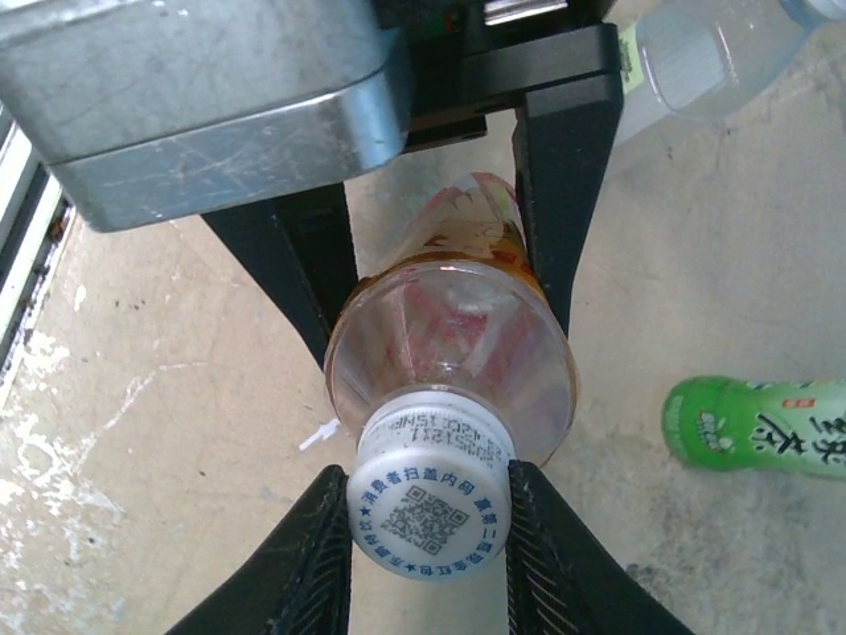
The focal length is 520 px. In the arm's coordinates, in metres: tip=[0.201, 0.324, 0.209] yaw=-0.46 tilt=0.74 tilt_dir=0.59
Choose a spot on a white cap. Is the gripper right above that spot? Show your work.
White cap: at (430, 508)
Where the gripper would land: (431, 491)
Gap right in the image ≈ -0.002 m
Gap up in the image ≈ -0.002 m
Image right, in the arm's axes = (cos(yaw), sin(yaw)) = (cos(-0.46), sin(-0.46)) = (0.896, -0.444)
Image up, in the arm's axes = (-sin(yaw), cos(yaw)) = (0.444, 0.896)
Move = gap right × image right + gap up × image up = -0.002 × (0.896, -0.444) + (-0.002) × (0.444, 0.896) = (-0.003, -0.001) m
Target = tip + move = (0.201, 0.324) + (-0.003, -0.001) = (0.198, 0.323) m
Distance to move = √((-0.003)² + (-0.001)²) = 0.003 m
Lined up (within 0.02 m)? 0.003 < 0.02, so yes
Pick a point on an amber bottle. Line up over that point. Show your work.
Amber bottle: at (450, 338)
Where the gripper would land: (431, 491)
Gap right in the image ≈ 0.009 m
Gap up in the image ≈ 0.029 m
Image right, in the arm's axes = (cos(yaw), sin(yaw)) = (cos(-0.46), sin(-0.46)) = (0.896, -0.444)
Image up, in the arm's axes = (-sin(yaw), cos(yaw)) = (0.444, 0.896)
Move = gap right × image right + gap up × image up = 0.009 × (0.896, -0.444) + 0.029 × (0.444, 0.896) = (0.021, 0.022) m
Target = tip + move = (0.201, 0.324) + (0.021, 0.022) = (0.222, 0.346) m
Distance to move = √(0.021² + 0.022²) = 0.030 m
Lined up before the move (within 0.02 m)? 0.030 ≥ 0.02, so no
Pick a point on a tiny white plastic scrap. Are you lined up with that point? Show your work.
Tiny white plastic scrap: at (319, 434)
Where the gripper would land: (431, 491)
Gap right in the image ≈ 0.022 m (measured parallel to the ground, though from here the point appears left of the landing spot)
Gap up in the image ≈ -0.006 m (measured parallel to the ground, though from here the point appears above the landing spot)
Image right, in the arm's axes = (cos(yaw), sin(yaw)) = (cos(-0.46), sin(-0.46)) = (0.896, -0.444)
Image up, in the arm's axes = (-sin(yaw), cos(yaw)) = (0.444, 0.896)
Move = gap right × image right + gap up × image up = 0.022 × (0.896, -0.444) + (-0.006) × (0.444, 0.896) = (0.017, -0.015) m
Target = tip + move = (0.201, 0.324) + (0.017, -0.015) = (0.218, 0.309) m
Distance to move = √(0.017² + (-0.015)²) = 0.023 m
Lined up (within 0.02 m)? 0.023 ≥ 0.02, so no
